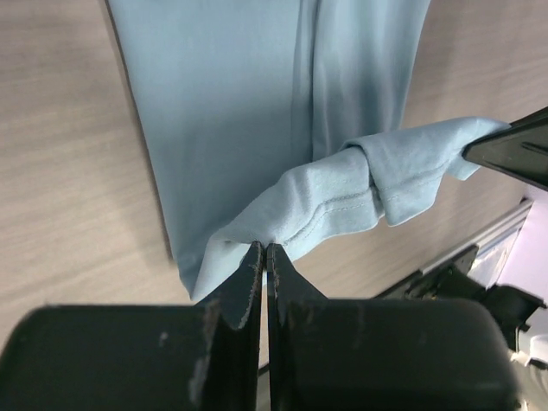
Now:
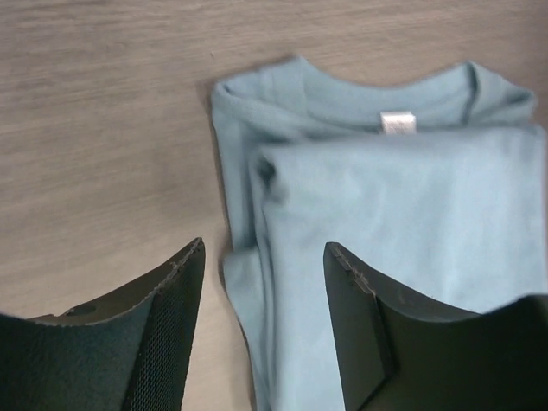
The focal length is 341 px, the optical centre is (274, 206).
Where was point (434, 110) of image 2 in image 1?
out of view
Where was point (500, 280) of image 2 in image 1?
out of view
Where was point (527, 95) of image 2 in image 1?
out of view
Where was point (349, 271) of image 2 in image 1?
on the gripper
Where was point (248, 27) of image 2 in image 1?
out of view
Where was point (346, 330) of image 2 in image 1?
on the gripper
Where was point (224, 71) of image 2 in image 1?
out of view
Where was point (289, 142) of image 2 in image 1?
out of view
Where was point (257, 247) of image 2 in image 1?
out of view
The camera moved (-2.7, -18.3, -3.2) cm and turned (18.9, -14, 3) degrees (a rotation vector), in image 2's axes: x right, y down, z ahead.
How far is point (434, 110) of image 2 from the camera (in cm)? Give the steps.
Same point in image 1: out of view, so can't triangulate
Depth by eye ≈ 25.6 cm
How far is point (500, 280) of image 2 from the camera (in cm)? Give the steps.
Same point in image 1: out of view, so can't triangulate
Depth by eye ≈ 26.7 cm
